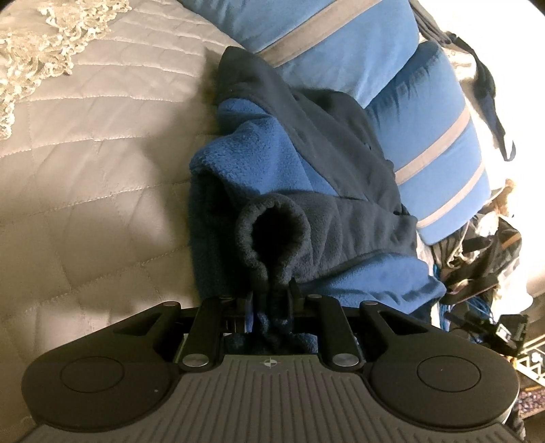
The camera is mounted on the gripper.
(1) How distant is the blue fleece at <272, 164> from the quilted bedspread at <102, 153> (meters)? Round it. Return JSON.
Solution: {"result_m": 0.11}
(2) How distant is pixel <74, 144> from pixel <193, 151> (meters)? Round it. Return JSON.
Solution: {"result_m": 0.09}
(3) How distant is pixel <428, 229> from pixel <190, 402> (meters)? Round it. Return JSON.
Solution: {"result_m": 0.79}
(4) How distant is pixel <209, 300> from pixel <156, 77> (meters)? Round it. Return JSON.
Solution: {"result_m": 0.19}
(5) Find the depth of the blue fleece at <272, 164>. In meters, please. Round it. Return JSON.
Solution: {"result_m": 0.17}
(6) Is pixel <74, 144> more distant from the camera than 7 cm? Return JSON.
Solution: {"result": true}
